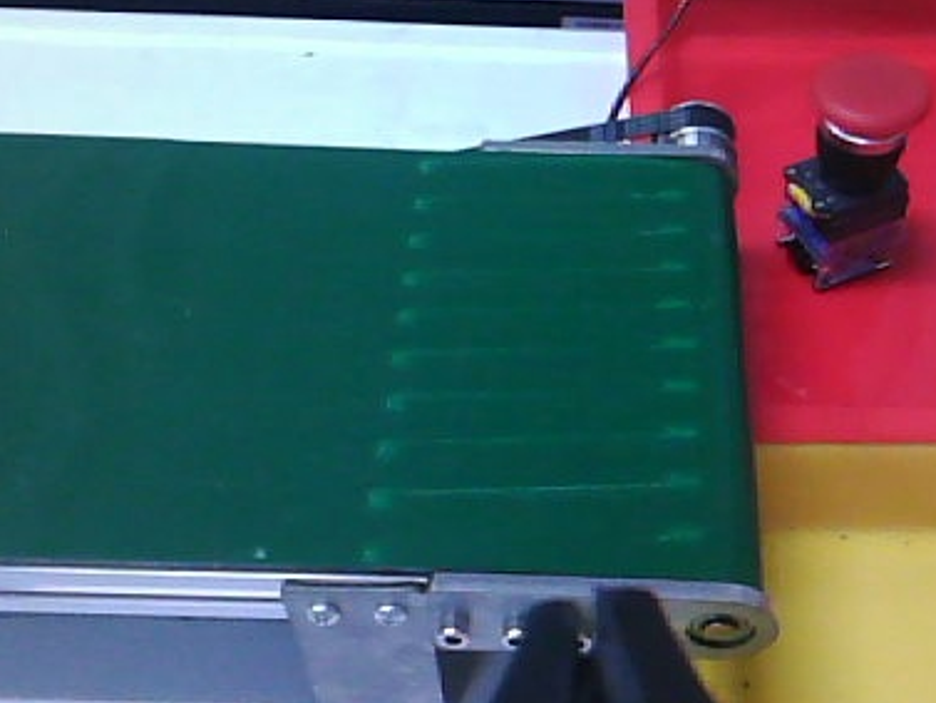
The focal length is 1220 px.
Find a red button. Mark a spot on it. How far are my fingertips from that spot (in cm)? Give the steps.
Where the fingertips would meet: at (614, 694), depth ~ 11.7 cm
Red button: at (875, 95), depth ~ 38.0 cm
Ahead = object depth - fingertip depth = 38.0 - 11.7 = 26.3 cm
Right of the fingertips ~ 8.8 cm
Down from the fingertips ~ -11.4 cm
Total distance = sqrt(ahead**2 + right**2 + down**2) = sqrt(26.3**2 + 8.8**2 + (-11.4)**2) = 30.0 cm
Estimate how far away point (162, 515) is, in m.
0.29
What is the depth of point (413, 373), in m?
0.32
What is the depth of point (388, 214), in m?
0.35
